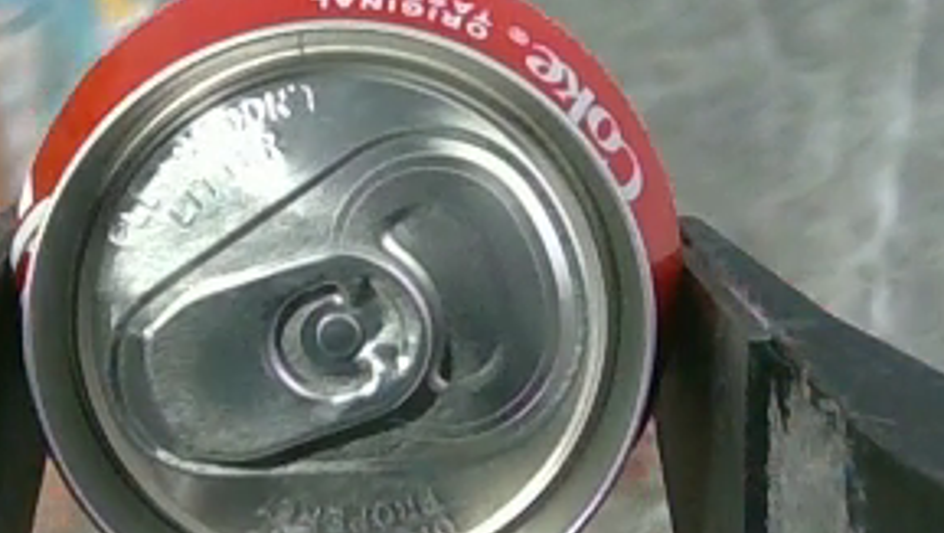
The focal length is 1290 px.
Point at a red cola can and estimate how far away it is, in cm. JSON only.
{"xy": [347, 240], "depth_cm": 11.2}
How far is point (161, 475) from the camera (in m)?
0.113
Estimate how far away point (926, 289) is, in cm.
44.3
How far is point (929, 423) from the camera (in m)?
0.086
